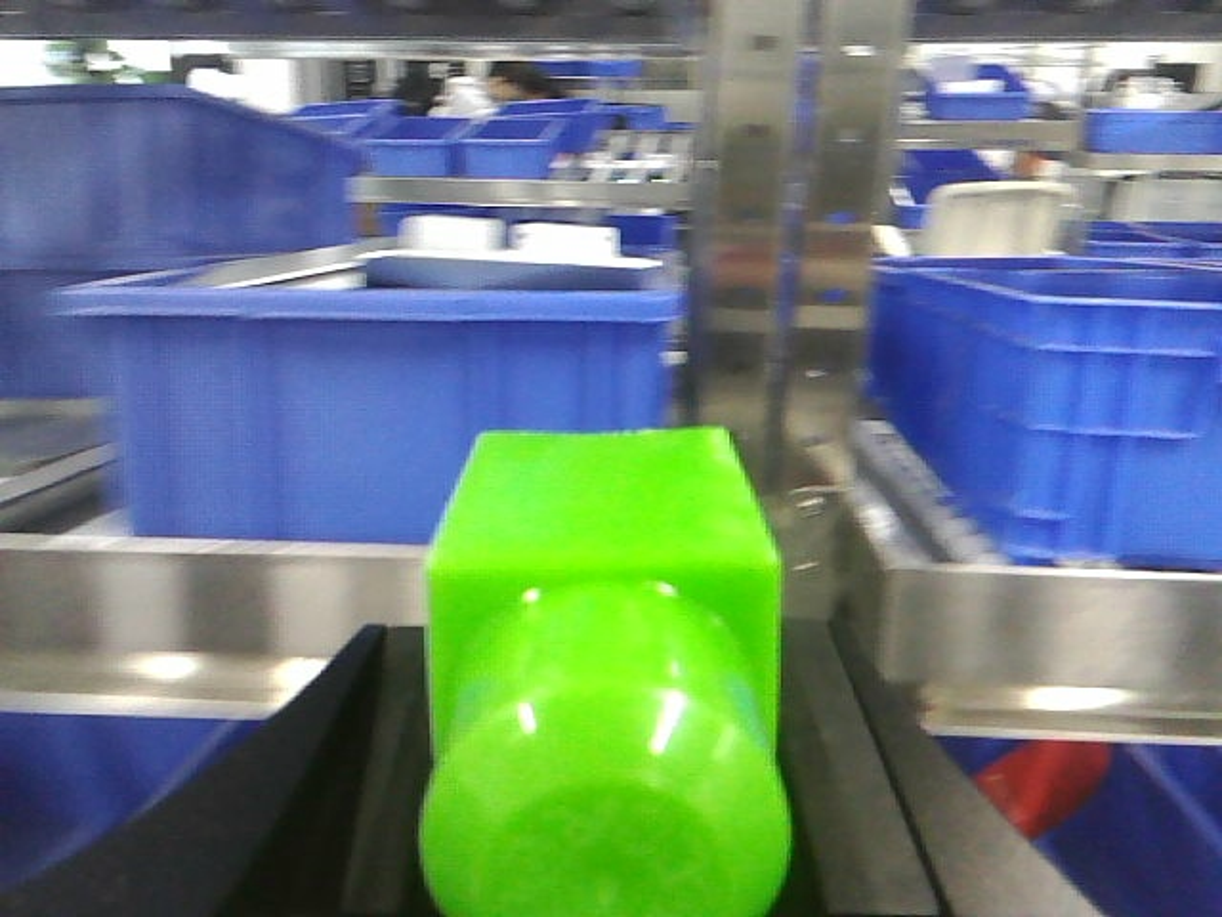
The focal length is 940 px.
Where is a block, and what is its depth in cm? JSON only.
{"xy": [600, 554], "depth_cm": 9.0}
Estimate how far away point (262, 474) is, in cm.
57.0
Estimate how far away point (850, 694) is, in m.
0.10
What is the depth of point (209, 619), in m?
0.55
